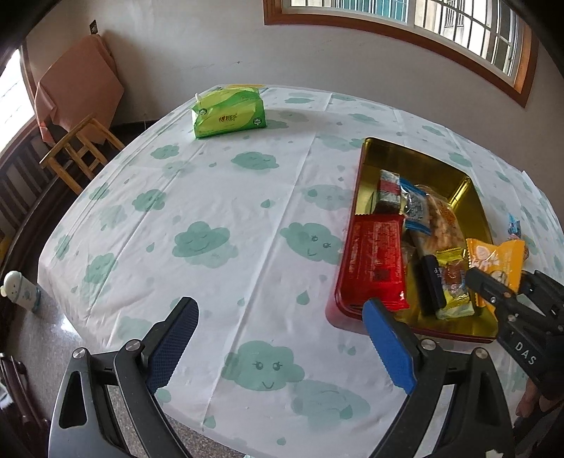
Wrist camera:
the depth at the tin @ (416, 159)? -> The camera is 245 mm from the tin @ (416, 159).
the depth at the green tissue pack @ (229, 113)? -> The camera is 324 mm from the green tissue pack @ (229, 113).
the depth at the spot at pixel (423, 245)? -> The camera is 195 mm from the spot at pixel (423, 245).
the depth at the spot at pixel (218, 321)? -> The camera is 179 mm from the spot at pixel (218, 321).
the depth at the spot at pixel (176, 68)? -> The camera is 1075 mm from the spot at pixel (176, 68).
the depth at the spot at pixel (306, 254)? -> The camera is 215 mm from the spot at pixel (306, 254).
